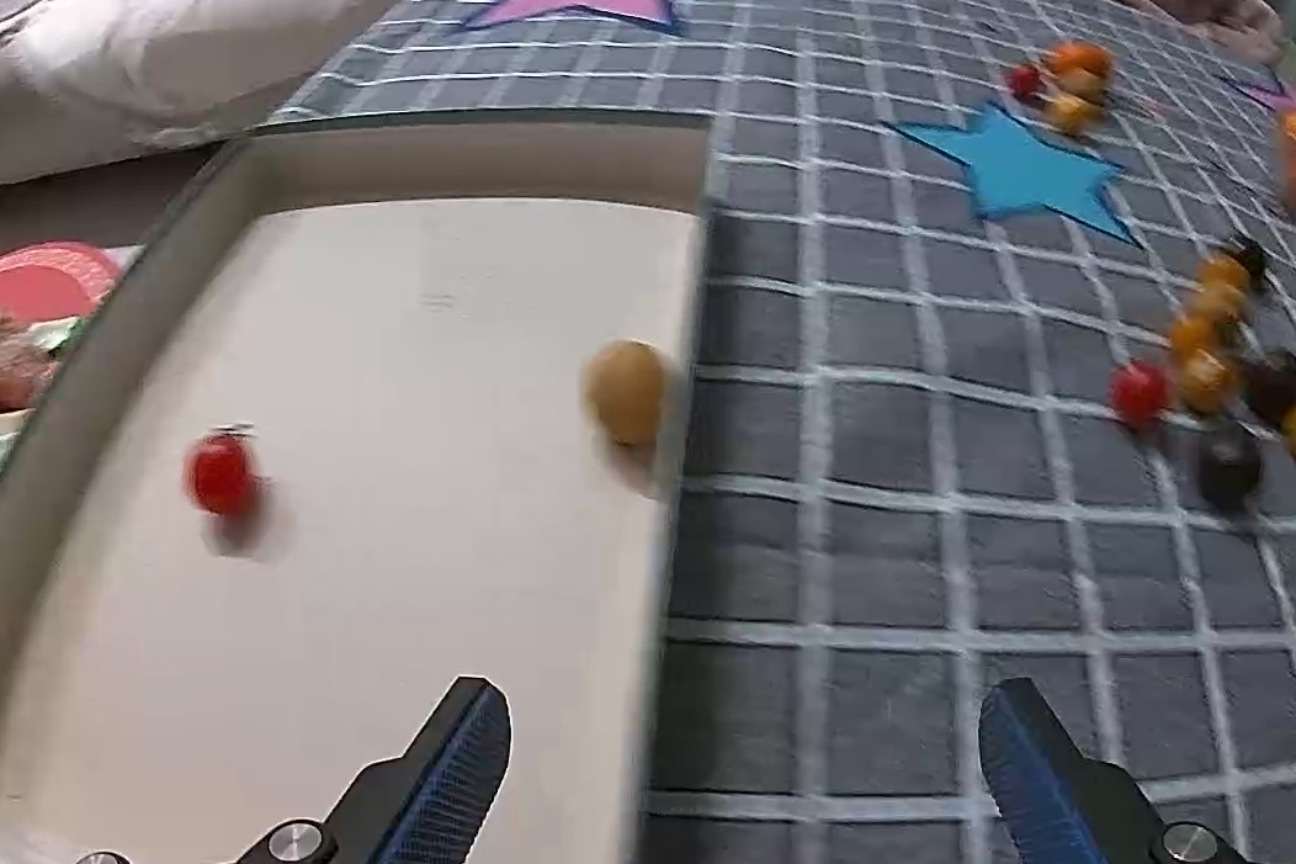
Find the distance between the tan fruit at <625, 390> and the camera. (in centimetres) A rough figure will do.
19cm
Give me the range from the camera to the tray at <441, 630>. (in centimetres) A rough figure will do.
17cm
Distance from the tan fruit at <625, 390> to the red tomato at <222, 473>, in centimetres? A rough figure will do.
11cm
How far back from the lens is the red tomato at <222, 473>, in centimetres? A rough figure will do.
17cm
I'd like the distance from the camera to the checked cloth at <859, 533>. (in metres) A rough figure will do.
0.20m
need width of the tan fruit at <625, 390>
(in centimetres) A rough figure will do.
2cm
